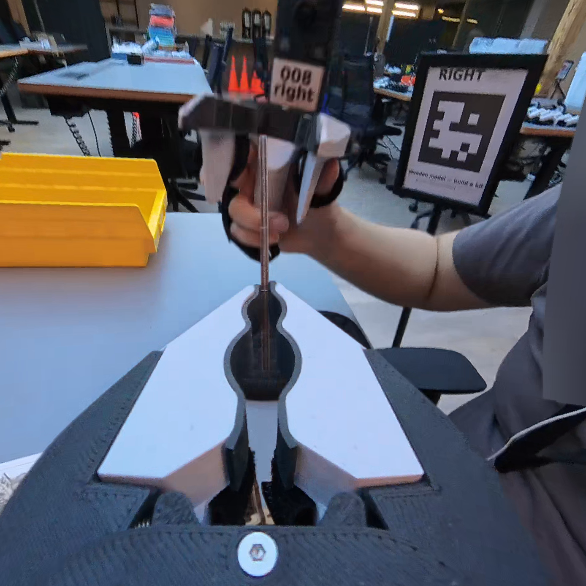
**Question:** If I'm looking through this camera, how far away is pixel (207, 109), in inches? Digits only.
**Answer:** 6.6

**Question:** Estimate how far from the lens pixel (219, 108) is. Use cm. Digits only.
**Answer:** 18.0

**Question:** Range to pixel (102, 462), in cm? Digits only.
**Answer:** 6.2

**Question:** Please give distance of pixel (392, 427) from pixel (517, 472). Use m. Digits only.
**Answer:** 0.307

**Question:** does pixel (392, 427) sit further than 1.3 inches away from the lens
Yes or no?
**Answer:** yes

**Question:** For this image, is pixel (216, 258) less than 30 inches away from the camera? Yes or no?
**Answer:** yes

